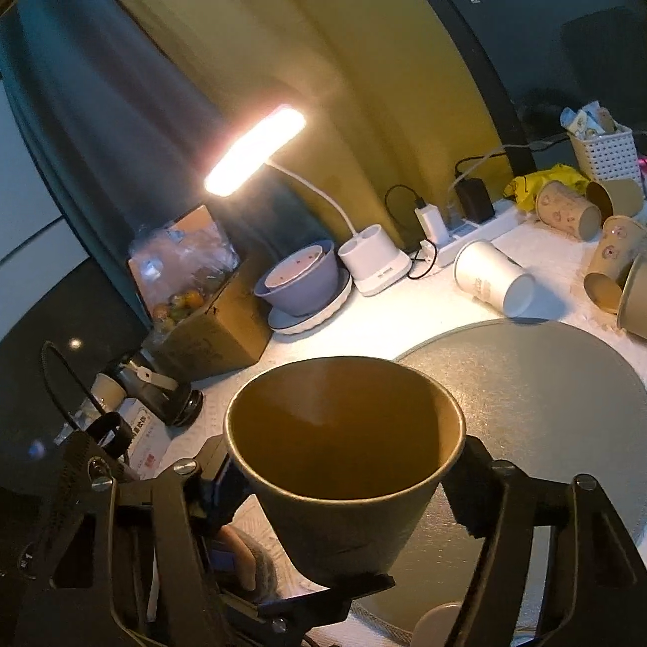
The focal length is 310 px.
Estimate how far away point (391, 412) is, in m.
0.113
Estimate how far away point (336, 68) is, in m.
0.352
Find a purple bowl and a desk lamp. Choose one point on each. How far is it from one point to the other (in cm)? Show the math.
Purple bowl: pixel (311, 290), depth ≈ 49.6 cm
Desk lamp: pixel (370, 255), depth ≈ 51.2 cm
Offset in the image plane ≈ 11.6 cm
Depth offset = 51.2 − 49.6 = 1.6 cm
Distance = √(offset in the image plane² + depth offset²) = √(11.6² + 1.6²) = 11.7 cm
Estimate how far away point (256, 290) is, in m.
0.531
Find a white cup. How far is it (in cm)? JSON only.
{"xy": [485, 272], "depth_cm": 29.9}
